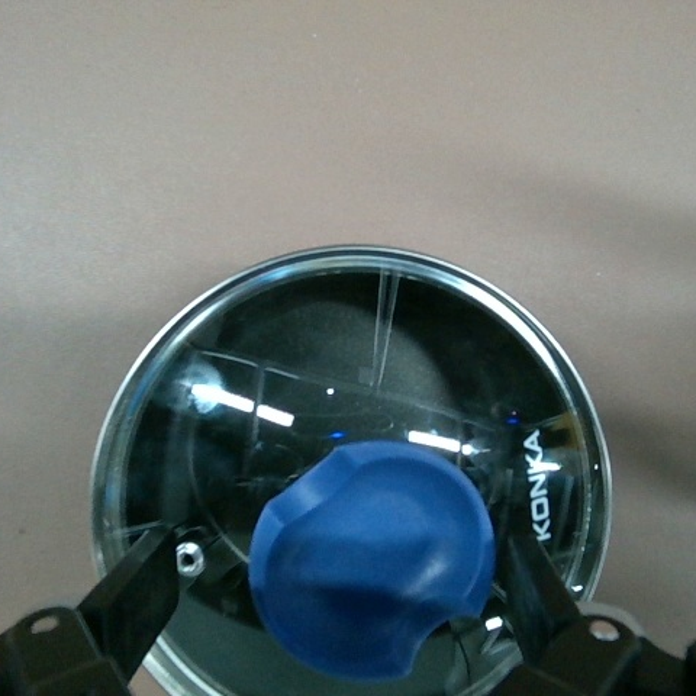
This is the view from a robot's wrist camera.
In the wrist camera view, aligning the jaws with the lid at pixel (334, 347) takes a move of 1 cm to the left and 6 cm up.
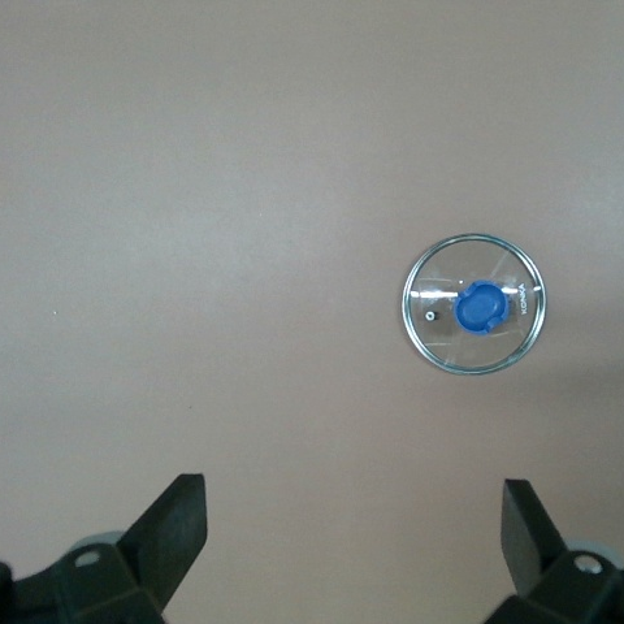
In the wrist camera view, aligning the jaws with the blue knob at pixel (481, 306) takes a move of 11 cm to the right and 4 cm up.
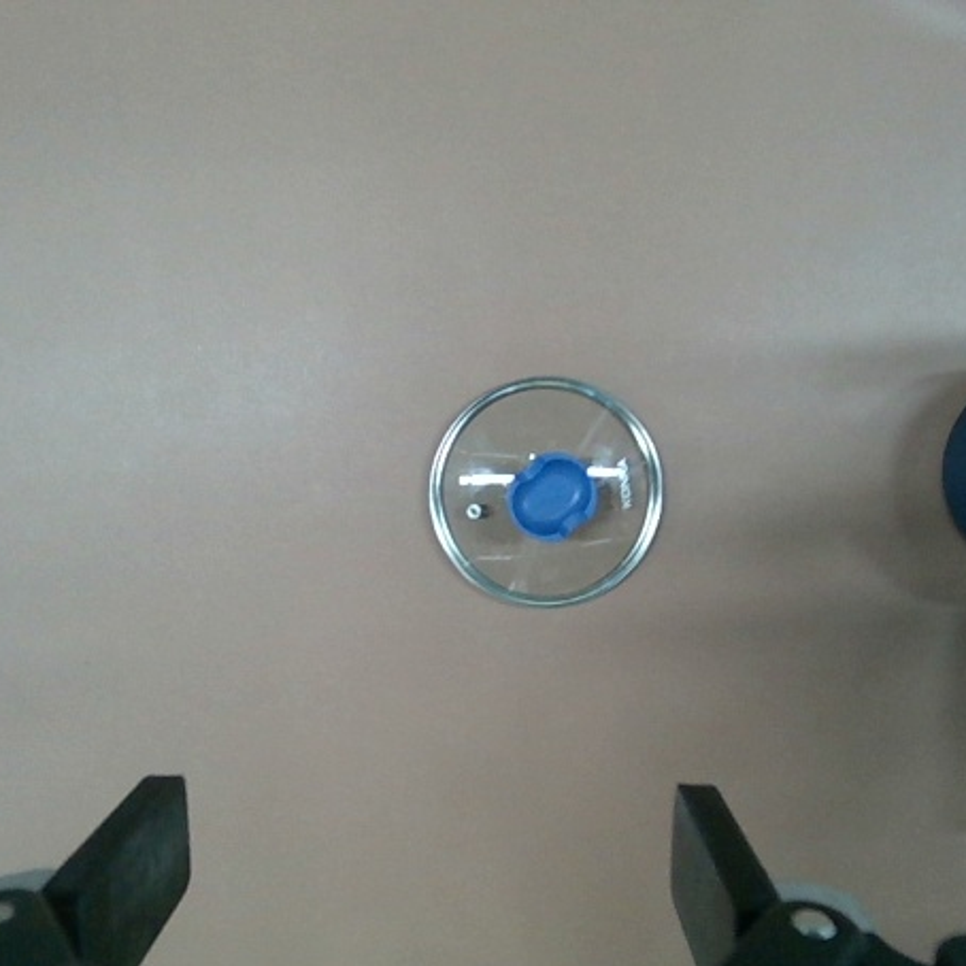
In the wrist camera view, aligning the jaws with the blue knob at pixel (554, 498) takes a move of 6 cm to the right and 4 cm up.
